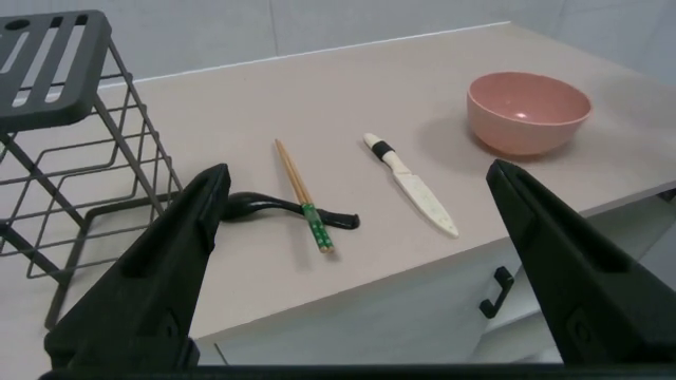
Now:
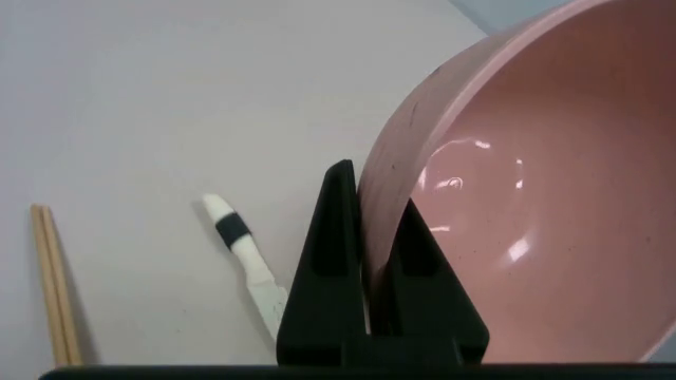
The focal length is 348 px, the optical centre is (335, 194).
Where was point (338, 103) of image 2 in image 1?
[452, 94]
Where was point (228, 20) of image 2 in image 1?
[371, 60]
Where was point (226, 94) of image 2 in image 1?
[372, 93]
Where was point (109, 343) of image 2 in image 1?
[312, 195]
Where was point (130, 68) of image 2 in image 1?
[314, 85]
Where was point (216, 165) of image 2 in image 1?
[368, 124]
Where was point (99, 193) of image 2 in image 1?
[302, 136]
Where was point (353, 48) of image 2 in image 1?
[462, 66]
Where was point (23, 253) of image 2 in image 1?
[266, 158]
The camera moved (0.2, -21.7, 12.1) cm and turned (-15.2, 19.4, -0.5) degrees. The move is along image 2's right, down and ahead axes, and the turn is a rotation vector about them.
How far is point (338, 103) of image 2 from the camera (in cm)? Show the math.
In image 1: (452, 94)
Lens distortion: small
Corrected for the turn = (452, 94) rotated by (15.2, -19.4, 0.5) degrees = (337, -8)
Disparity in y = -8 - 103 = -111 px
Pixels from centre = -8 - 194 = -202 px
Depth = (focal length * move down - pixels from centre * move ahead) / disparity = (348 * (-21.7) - (-202) * 12.1) / (-111) = (-7551.6 - (-2444.2)) / (-111) = -5107.4 / (-111) = 46.0 cm
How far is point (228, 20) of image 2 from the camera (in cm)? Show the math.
In image 1: (371, 60)
Lens distortion: small
Corrected for the turn = (371, 60) rotated by (15.2, -19.4, 0.5) degrees = (249, -67)
Disparity in y = -67 - 20 = -87 px
Pixels from centre = -67 - 194 = -261 px
Depth = (focal length * move down - pixels from centre * move ahead) / disparity = (348 * (-21.7) - (-261) * 12.1) / (-87) = (-7551.6 - (-3158.1)) / (-87) = -4393.5 / (-87) = 50.5 cm
